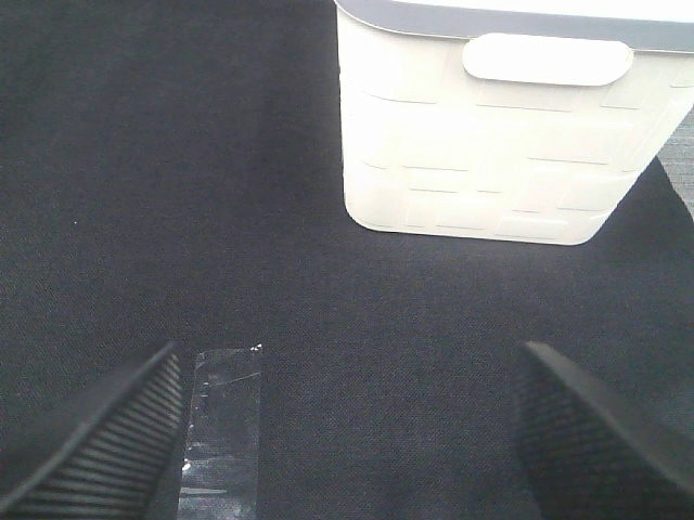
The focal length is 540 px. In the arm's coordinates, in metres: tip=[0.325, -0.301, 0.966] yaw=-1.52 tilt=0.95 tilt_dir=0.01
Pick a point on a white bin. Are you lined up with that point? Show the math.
White bin: pixel (493, 120)
Where the gripper would land if lowered vertically: below the image
Offset right in the image ~ 0.105 m
Offset up in the image ~ 0.211 m
Image right, in the arm's axes = (cos(yaw), sin(yaw)) = (cos(-1.52), sin(-1.52)) = (0.051, -0.999)
Image up, in the arm's axes = (-sin(yaw), cos(yaw)) = (0.999, 0.051)
Move = offset right * image right + offset up * image up = 0.105 * (0.051, -0.999) + 0.211 * (0.999, 0.051) = (0.216, -0.094) m
Goal = tip + move = (0.325, -0.301) + (0.216, -0.094) = (0.541, -0.395) m
Distance to move = sqrt(0.216**2 + (-0.094)**2) = 0.236 m
Lined up (within 0.02 m)? 0.236 >= 0.02, so no
